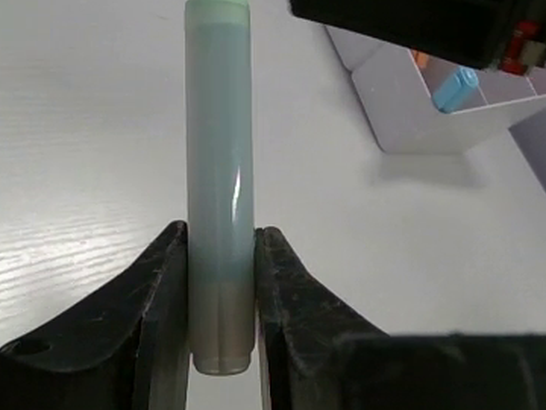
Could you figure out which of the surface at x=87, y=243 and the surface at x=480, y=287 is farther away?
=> The surface at x=480, y=287 is further away.
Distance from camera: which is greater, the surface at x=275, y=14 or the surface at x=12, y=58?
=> It's the surface at x=275, y=14.
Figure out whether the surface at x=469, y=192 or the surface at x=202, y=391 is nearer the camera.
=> It's the surface at x=202, y=391.
